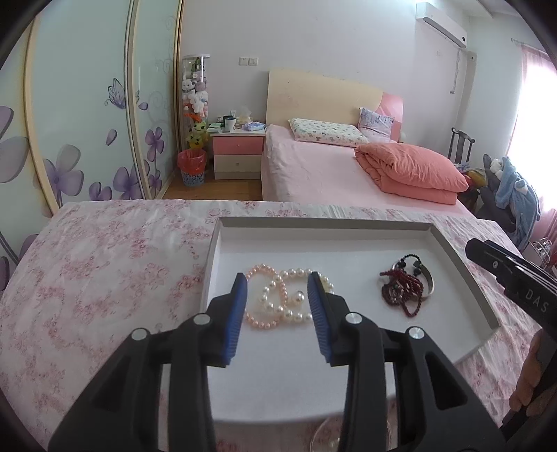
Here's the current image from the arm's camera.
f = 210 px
[INFO] sensor-to-floral cloth at (104, 271) distance: 19.2 cm
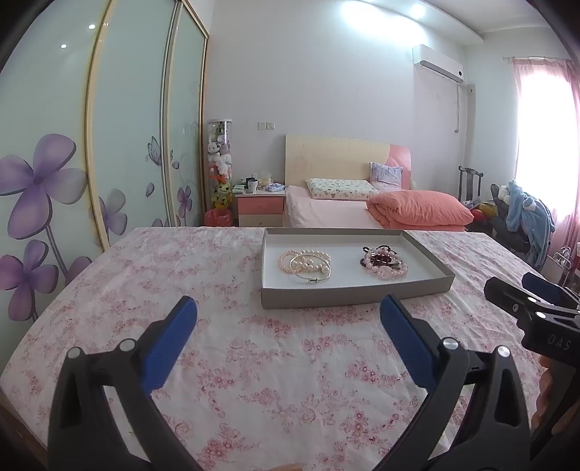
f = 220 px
[INFO] sensor-to-flowered bedspread at (253, 362) distance: 20.8 cm
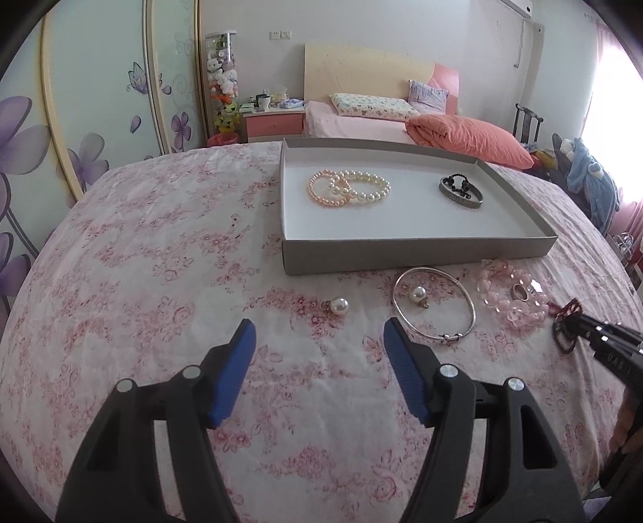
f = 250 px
[INFO] sensor-to-orange-pink pillow at (466, 139) distance: 96.5 cm
